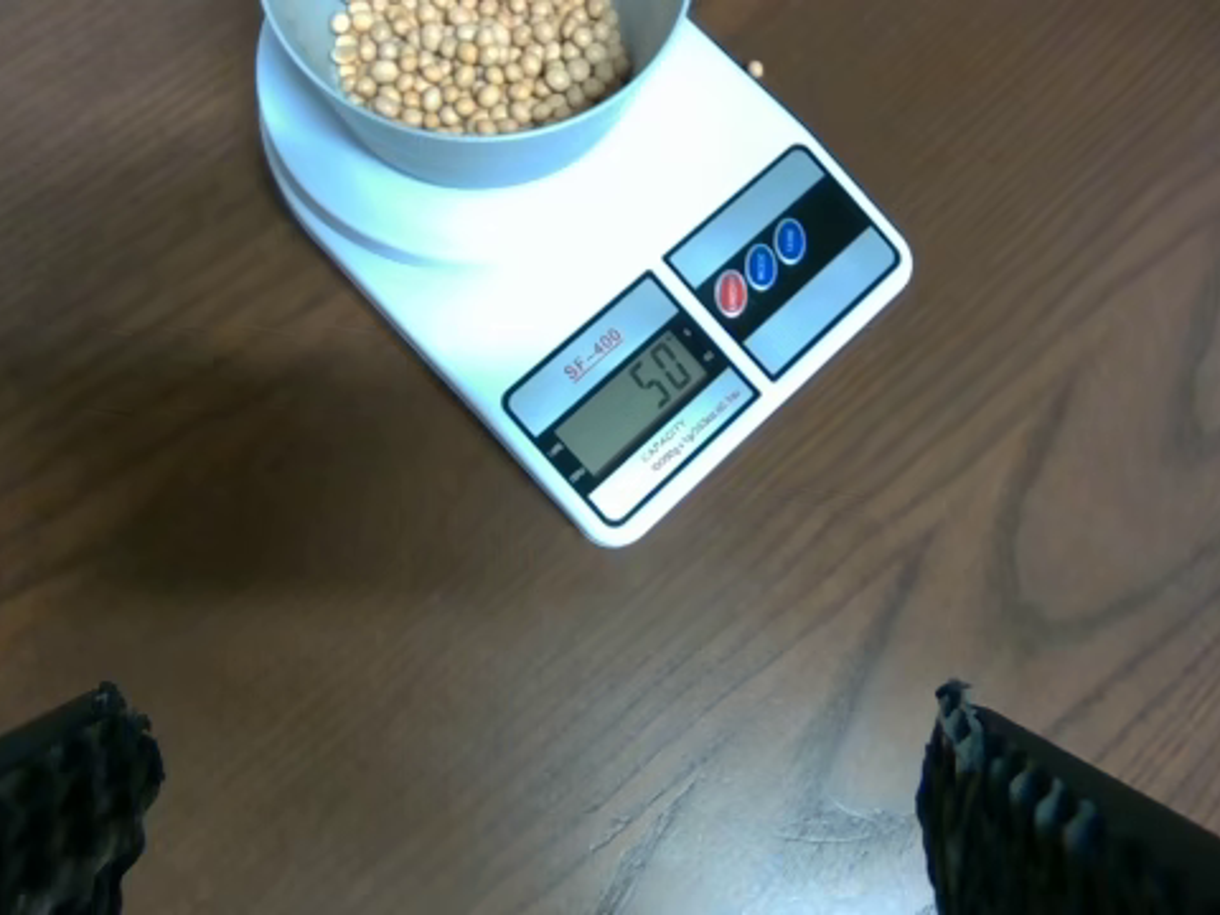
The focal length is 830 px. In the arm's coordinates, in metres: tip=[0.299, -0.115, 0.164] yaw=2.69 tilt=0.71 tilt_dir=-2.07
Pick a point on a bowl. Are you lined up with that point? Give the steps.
Bowl: pixel (486, 156)
Spot straight below the gripper: (521, 701)
Offset right in the image ~ -0.012 m
Offset up in the image ~ 0.144 m
Image right, in the arm's axes = (cos(yaw), sin(yaw)) = (cos(2.69), sin(2.69)) = (-0.900, 0.436)
Image up, in the arm's axes = (-sin(yaw), cos(yaw)) = (-0.436, -0.900)
Move = offset right * image right + offset up * image up = -0.012 * (-0.900, 0.436) + 0.144 * (-0.436, -0.900) = (-0.052, -0.135) m
Goal = tip + move = (0.299, -0.115) + (-0.052, -0.135) = (0.247, -0.250) m
Distance to move = sqrt((-0.052)**2 + (-0.135)**2) = 0.145 m
Lined up (within 0.02 m)? 0.145 >= 0.02, so no
